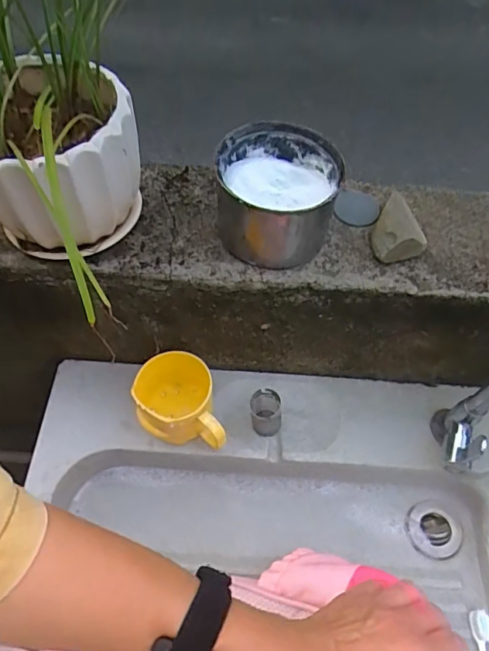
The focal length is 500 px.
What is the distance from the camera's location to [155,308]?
1.525 ft

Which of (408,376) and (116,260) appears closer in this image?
(116,260)

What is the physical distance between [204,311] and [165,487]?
204 mm

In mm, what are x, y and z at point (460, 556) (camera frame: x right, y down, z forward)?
(226, 241, 510)

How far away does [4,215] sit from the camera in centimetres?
38.4

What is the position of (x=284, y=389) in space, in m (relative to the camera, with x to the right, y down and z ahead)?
(0.043, 0.069, 0.538)

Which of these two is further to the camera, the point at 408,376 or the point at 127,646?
the point at 408,376

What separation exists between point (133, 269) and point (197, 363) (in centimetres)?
11.6

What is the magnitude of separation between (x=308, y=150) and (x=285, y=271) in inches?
4.12

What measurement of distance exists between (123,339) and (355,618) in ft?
1.074

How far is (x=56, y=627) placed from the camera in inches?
10.19

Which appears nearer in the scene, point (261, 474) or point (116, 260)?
point (116, 260)

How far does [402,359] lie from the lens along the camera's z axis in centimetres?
52.1

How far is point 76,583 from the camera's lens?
0.859ft

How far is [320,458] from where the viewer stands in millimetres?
502

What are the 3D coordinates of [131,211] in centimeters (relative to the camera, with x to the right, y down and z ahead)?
(-9.6, -9.6, 43.1)

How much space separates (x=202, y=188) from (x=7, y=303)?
0.212 metres

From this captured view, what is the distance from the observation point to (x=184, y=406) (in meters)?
0.522

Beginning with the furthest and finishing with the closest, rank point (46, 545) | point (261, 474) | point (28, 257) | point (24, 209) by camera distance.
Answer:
point (261, 474) > point (28, 257) > point (24, 209) > point (46, 545)

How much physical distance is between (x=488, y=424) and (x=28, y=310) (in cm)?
48.9

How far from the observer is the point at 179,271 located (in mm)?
430

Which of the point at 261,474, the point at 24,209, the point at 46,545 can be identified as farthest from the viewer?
the point at 261,474

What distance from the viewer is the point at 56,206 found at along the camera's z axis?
1.222ft
